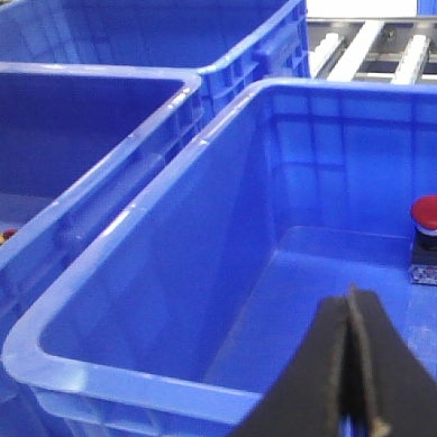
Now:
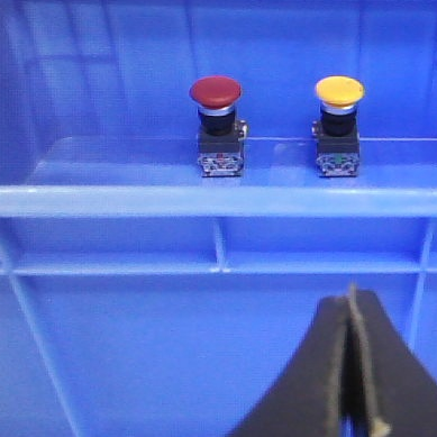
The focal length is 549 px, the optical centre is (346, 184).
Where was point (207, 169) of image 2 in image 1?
[416, 277]
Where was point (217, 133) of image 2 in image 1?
[430, 248]
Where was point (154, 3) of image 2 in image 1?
[385, 126]
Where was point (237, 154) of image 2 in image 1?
out of view
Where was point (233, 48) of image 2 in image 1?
out of view
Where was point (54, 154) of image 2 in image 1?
[286, 243]
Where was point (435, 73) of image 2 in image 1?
out of view
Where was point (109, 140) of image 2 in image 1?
[330, 233]
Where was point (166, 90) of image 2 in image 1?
[385, 196]
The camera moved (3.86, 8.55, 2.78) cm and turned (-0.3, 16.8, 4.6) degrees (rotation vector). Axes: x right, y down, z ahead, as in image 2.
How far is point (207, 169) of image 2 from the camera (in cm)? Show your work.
In image 1: (416, 277)
Lens distortion: small
Without the rotation = (416, 277) rotated by (0.3, -16.8, -4.6) degrees = (261, 275)
Parallax in y = 275 - 169 = 106 px
Pixels from centre = 275 - 184 = 91 px
Depth = (focal length · move down - pixels from centre · move ahead) / parallax = (549 · 8.55 - 91 · 2.78) / 106 = (4693.95 - 252.98) / 106 = 4440.97 / 106 = 41.9 cm
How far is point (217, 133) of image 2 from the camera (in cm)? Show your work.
In image 1: (430, 248)
Lens distortion: small
Without the rotation = (430, 248) rotated by (0.3, -16.8, -4.6) degrees = (273, 244)
Parallax in y = 244 - 133 = 111 px
Pixels from centre = 244 - 184 = 60 px
Depth = (focal length · move down - pixels from centre · move ahead) / parallax = (549 · 8.55 - 60 · 2.78) / 111 = (4693.95 - 166.8) / 111 = 4527.15 / 111 = 40.8 cm
